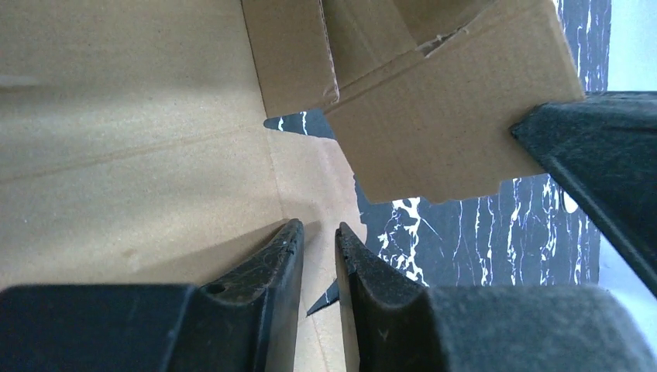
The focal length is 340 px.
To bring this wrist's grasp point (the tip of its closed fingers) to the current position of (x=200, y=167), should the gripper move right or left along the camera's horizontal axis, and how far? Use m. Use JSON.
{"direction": "left", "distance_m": 0.043}

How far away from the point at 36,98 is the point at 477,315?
0.120m

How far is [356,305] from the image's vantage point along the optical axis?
7.5 centimetres

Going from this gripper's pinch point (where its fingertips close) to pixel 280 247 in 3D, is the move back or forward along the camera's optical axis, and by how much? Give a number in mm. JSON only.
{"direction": "back", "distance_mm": 41}

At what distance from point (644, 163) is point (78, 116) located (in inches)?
6.13

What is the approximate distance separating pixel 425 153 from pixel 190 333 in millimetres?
99

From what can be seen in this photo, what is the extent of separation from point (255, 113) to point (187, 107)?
27mm

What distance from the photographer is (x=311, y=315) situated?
16.1 cm

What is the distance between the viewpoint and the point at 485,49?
92 millimetres

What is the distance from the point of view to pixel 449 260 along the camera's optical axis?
241mm

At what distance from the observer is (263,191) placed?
0.141 m

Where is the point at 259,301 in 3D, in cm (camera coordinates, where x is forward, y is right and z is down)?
(6.5, -1.2, 2.2)

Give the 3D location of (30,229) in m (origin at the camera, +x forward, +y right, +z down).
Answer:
(0.094, -0.083, 0.012)

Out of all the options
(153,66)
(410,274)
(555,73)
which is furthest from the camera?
(410,274)

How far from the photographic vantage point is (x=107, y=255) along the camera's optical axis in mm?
107

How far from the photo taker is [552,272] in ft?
1.281

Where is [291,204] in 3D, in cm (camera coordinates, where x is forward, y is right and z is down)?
(15.0, -1.4, 0.7)

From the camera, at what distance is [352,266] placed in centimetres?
9.3

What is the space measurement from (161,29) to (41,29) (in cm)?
3.3

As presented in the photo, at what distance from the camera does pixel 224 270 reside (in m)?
0.132

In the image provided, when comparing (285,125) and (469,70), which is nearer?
(469,70)

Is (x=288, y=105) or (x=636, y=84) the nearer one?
(x=288, y=105)

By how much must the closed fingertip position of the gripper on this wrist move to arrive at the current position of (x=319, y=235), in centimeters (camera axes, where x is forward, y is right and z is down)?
(1.2, 0.1, 0.4)

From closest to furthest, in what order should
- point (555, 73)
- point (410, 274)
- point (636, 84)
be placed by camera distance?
point (555, 73), point (410, 274), point (636, 84)

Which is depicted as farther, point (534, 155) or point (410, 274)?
point (410, 274)

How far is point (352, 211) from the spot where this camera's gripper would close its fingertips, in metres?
0.031

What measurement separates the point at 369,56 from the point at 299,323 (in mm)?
119
